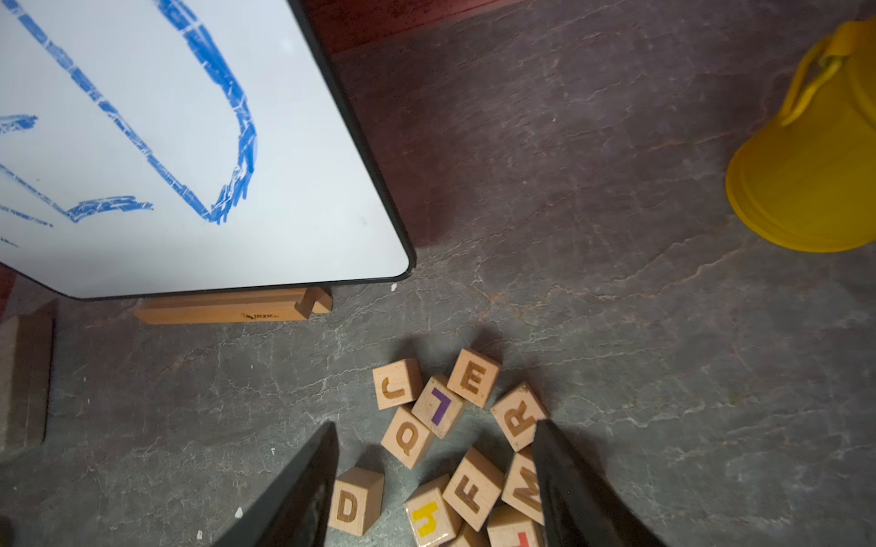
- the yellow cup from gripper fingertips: 24.4cm
